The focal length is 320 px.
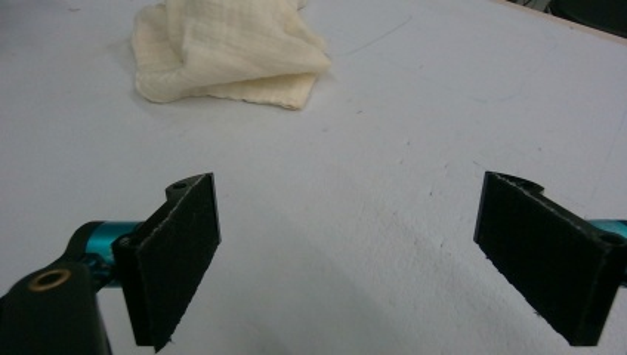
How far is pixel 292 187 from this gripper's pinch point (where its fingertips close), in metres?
0.07

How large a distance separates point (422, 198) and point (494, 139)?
0.08 metres

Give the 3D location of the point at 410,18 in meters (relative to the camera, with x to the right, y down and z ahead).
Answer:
(0.104, -0.169, 0.341)

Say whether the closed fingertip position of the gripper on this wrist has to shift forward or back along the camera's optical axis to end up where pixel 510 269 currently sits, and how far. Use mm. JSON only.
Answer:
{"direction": "back", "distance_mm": 27}

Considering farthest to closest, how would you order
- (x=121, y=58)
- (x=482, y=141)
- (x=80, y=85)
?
(x=121, y=58) > (x=80, y=85) > (x=482, y=141)

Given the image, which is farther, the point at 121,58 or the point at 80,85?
the point at 121,58

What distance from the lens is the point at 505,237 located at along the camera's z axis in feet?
0.29

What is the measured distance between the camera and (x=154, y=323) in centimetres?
6.6

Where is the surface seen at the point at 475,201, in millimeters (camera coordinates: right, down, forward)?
(93, 14, 184)

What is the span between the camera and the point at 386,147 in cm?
21.0

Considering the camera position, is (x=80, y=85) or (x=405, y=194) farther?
(x=80, y=85)

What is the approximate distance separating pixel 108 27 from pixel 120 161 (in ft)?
0.61

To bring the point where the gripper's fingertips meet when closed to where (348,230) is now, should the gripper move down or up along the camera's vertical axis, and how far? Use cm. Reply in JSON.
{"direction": "down", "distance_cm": 2.1}

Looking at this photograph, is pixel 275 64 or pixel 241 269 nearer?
pixel 241 269

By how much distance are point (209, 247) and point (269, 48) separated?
16.0 centimetres

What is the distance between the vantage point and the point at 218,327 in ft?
0.44

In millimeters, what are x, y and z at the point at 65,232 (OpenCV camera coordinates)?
(-123, 28, 159)

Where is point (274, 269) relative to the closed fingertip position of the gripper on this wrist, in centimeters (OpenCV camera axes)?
(-2.7, 3.7, 3.9)

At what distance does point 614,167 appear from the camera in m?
0.21

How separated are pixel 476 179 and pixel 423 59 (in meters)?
0.14

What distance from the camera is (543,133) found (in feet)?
0.74

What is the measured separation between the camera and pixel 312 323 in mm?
137

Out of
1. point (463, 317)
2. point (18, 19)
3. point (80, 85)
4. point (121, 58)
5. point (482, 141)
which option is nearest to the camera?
point (463, 317)

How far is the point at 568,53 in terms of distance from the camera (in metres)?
0.31

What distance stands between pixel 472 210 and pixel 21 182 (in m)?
0.25

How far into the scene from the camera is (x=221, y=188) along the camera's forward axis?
0.595 feet

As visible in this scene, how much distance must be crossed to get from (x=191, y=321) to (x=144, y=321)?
0.08 meters
